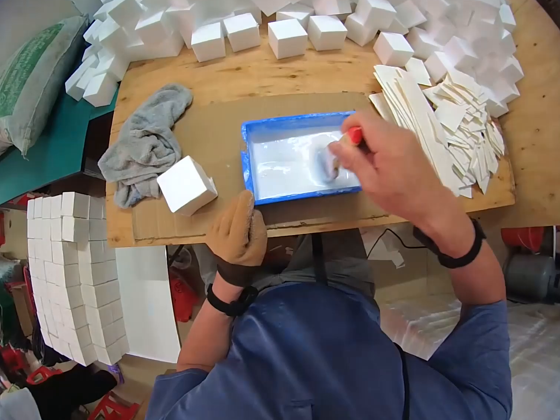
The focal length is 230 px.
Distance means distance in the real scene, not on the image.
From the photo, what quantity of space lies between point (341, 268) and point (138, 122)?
0.549m

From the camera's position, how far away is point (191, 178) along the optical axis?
327 mm

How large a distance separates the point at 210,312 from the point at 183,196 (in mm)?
223

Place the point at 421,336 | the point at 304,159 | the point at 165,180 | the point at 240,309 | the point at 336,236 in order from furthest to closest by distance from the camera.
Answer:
the point at 421,336 > the point at 336,236 > the point at 240,309 > the point at 304,159 > the point at 165,180

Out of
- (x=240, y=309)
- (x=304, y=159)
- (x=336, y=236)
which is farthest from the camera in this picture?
(x=336, y=236)

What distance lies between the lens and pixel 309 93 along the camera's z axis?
16.37 inches

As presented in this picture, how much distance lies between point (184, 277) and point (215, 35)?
3.374ft

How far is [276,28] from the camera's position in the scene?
36.3cm

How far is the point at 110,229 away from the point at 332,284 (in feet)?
1.711

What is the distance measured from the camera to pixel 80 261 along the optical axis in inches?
19.38

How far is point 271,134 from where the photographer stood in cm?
36.5

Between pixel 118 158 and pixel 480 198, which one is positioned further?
pixel 480 198

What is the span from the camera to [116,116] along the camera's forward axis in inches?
16.22

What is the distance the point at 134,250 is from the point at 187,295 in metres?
0.509

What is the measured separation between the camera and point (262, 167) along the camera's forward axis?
0.375 meters

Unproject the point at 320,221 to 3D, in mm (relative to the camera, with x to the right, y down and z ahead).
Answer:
(71, 21, 394)

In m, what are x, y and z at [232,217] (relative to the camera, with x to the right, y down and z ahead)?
(-0.068, 0.010, 0.327)

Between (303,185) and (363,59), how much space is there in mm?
369

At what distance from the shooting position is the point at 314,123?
350 millimetres

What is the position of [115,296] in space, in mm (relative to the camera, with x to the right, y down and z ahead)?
(-560, 294, 595)

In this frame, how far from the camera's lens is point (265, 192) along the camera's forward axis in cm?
37.3
